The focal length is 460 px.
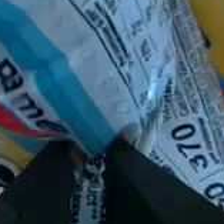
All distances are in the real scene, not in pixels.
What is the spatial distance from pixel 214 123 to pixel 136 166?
0.033 meters

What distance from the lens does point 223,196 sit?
121mm

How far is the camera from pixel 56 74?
0.083m

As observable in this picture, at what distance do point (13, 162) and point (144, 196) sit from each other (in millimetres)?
33

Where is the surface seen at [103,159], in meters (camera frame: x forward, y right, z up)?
(0.095, -0.002, -0.009)

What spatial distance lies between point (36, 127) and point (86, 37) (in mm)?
20

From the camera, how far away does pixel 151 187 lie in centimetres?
8.0

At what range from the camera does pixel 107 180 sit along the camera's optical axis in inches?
3.83

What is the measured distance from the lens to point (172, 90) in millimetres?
105

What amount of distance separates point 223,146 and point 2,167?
0.055 metres

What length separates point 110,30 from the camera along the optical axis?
0.283 ft

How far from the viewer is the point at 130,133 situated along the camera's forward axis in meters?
0.096

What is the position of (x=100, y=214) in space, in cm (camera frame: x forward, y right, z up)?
(9.7, -0.3, -2.1)

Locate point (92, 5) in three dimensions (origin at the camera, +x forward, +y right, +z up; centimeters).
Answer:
(8.3, -0.4, 2.0)

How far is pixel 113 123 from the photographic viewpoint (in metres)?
0.092

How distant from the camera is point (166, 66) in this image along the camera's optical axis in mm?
100
